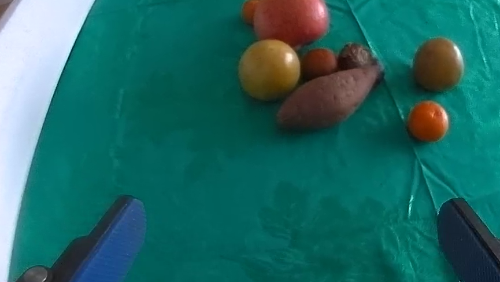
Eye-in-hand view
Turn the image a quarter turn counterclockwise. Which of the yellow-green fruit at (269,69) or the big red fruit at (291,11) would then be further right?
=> the yellow-green fruit
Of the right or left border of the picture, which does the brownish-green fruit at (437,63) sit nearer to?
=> right
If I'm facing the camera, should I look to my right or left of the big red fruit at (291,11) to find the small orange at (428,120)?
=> left
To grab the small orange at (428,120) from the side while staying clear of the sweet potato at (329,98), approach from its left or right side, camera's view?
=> right
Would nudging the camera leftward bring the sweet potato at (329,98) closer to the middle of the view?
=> no
